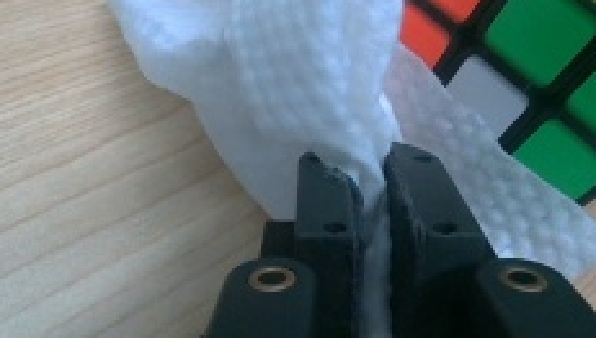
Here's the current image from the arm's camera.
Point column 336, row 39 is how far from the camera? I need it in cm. About 7.0 cm
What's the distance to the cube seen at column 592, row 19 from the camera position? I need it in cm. About 9.5 cm
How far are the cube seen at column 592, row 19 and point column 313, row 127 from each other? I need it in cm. About 5.7 cm
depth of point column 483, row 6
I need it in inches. About 4.3 in
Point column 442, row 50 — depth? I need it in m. About 0.122 m
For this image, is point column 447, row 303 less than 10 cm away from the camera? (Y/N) Y
